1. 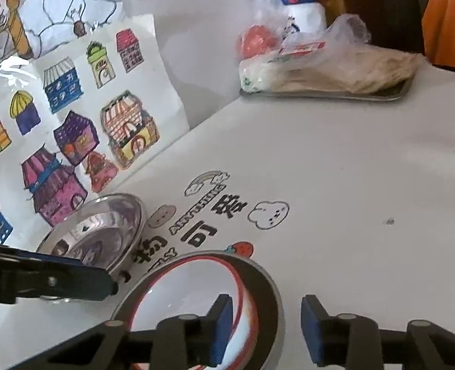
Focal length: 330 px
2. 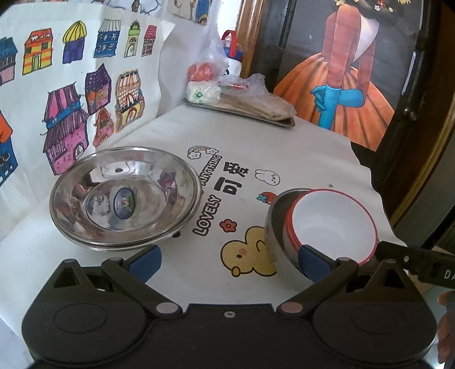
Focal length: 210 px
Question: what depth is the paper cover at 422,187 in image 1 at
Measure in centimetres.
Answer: 29.2 centimeters

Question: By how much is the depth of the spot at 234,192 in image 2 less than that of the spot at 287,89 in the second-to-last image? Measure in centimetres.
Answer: 26.6 centimeters

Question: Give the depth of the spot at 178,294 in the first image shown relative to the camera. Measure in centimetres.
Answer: 21.5 centimeters

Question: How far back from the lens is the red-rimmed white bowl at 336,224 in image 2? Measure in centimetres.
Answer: 19.0 centimeters

